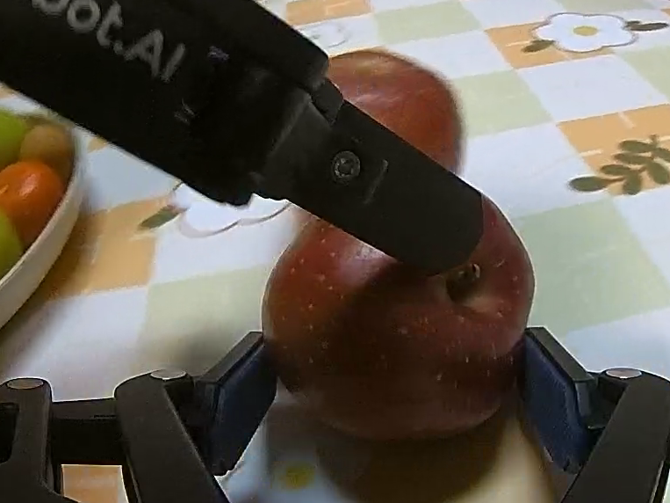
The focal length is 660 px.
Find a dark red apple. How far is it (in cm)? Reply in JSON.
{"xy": [390, 350], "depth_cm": 11.7}
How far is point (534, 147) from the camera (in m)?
0.259
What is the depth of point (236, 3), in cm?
7.7
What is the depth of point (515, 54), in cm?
32.9
